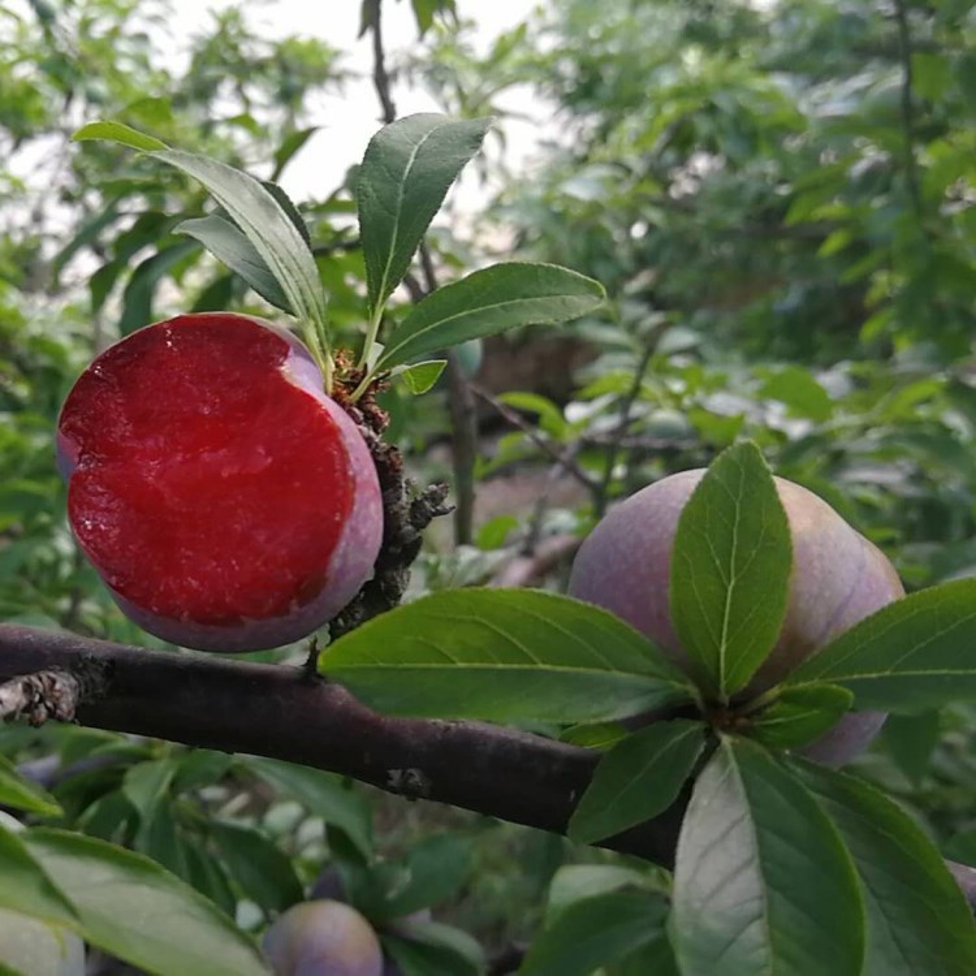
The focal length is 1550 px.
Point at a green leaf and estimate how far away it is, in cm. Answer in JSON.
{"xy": [504, 660], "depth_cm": 24.4}
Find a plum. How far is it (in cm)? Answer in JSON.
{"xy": [219, 484], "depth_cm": 25.9}
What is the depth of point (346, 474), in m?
0.251
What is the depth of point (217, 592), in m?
0.252
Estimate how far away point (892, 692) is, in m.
0.253
